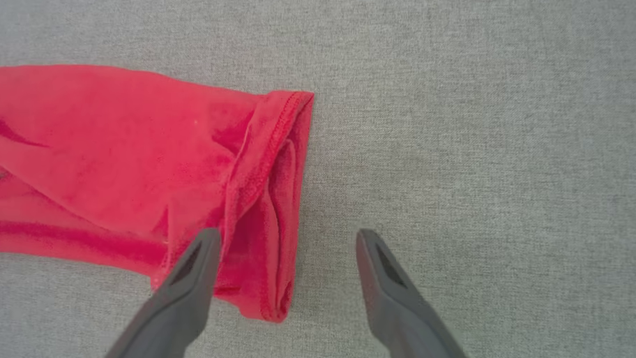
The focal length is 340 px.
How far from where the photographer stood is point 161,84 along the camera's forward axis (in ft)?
0.625

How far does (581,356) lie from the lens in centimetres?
15.8

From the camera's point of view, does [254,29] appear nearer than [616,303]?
No

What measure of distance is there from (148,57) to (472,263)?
0.223m

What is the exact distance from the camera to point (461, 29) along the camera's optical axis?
0.197 metres

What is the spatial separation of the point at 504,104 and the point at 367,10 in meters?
0.093

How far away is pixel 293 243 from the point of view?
16.8 cm

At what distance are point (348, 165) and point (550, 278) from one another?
0.106 m

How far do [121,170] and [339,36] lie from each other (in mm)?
147

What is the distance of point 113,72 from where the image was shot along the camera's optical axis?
0.198 meters

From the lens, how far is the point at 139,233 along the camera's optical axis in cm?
17.6

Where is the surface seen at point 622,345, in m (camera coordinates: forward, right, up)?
(0.157, 0.133, -0.072)

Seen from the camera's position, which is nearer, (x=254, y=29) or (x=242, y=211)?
(x=242, y=211)

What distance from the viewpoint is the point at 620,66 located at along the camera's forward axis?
0.185 m

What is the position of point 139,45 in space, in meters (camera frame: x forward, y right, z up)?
(0.218, -0.120, 0.090)

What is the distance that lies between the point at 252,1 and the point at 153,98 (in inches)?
3.58

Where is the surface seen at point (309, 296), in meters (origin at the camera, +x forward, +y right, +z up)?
(0.176, -0.004, -0.060)

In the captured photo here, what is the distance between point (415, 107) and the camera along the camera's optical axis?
0.618 ft

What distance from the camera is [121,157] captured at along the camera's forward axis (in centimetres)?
18.5

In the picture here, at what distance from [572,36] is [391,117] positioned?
0.105m

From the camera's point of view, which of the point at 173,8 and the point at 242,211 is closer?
the point at 242,211
